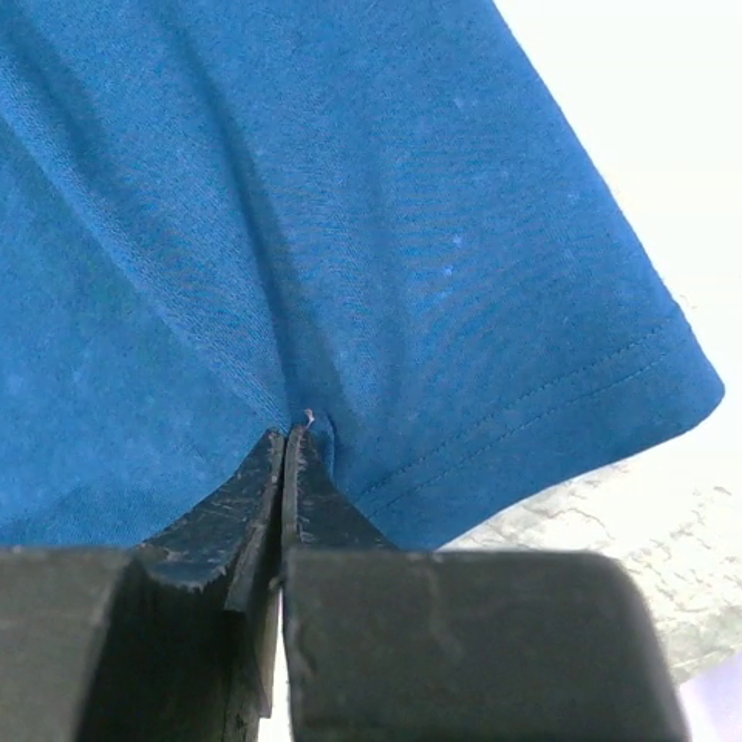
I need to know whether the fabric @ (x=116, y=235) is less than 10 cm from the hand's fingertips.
yep
